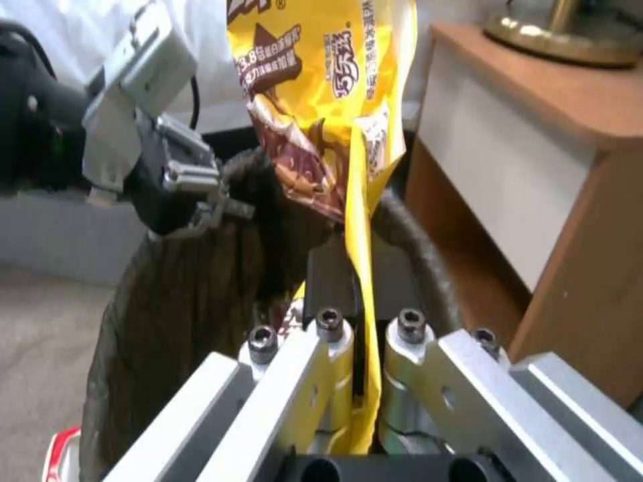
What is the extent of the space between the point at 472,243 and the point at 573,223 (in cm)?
49.4

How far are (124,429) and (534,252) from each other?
1.393ft

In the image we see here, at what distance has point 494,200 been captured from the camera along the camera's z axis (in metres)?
0.414

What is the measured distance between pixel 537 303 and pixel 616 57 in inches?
10.69

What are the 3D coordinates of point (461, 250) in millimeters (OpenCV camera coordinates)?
(322, 21, 767)

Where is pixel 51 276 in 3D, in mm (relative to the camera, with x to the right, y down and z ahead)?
(-588, 62, 697)

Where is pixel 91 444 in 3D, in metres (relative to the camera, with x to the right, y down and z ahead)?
(-0.183, 0.122, 0.254)

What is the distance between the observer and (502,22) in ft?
1.519

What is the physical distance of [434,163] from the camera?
682 millimetres

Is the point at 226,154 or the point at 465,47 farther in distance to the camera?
the point at 226,154

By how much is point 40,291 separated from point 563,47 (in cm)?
99.2

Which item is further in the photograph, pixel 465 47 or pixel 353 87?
pixel 465 47

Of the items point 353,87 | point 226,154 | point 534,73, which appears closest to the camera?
point 353,87

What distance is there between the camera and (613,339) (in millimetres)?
402

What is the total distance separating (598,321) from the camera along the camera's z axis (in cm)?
37.8

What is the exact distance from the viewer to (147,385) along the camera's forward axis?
0.302m

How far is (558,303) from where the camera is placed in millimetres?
351

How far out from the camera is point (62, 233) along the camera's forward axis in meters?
0.634

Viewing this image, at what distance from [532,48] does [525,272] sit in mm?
238

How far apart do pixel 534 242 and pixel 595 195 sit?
7.3 cm

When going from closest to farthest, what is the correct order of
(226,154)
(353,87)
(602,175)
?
(353,87) → (602,175) → (226,154)

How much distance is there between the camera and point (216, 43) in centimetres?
51.6

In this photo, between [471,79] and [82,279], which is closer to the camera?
[471,79]
